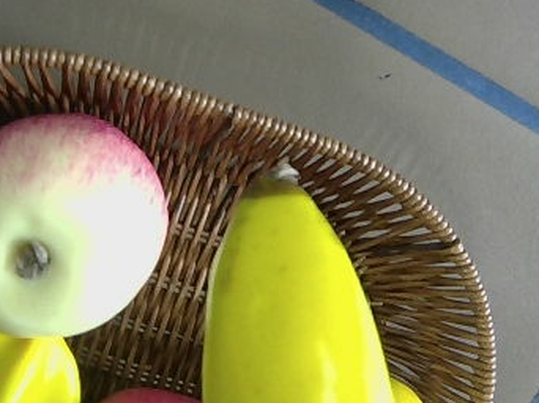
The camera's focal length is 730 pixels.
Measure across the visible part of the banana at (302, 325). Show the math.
Real size ≈ 3.4 cm
Opposite edges: (205, 331), (373, 321)
Apparent size = √((373 - 205)² + (331 - 321)²) = 168 px
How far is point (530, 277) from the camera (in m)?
0.350
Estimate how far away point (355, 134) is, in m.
0.329
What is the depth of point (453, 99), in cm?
33.0
